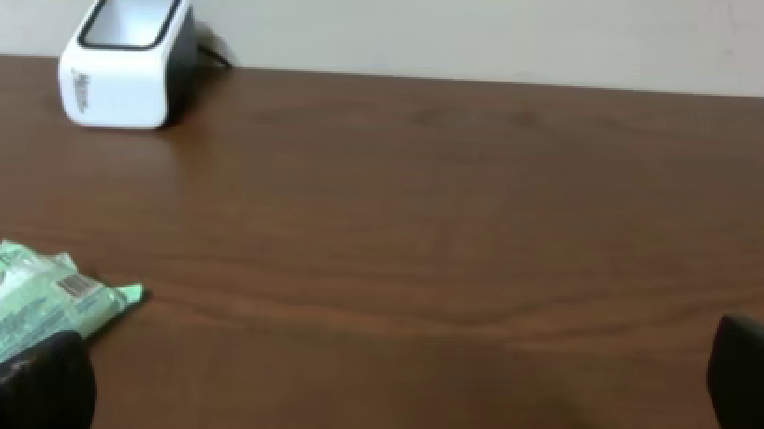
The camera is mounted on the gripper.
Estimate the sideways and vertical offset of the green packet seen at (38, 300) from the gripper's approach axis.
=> 17.1 cm to the left; 11.4 cm down
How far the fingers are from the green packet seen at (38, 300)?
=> roughly 26.4 cm
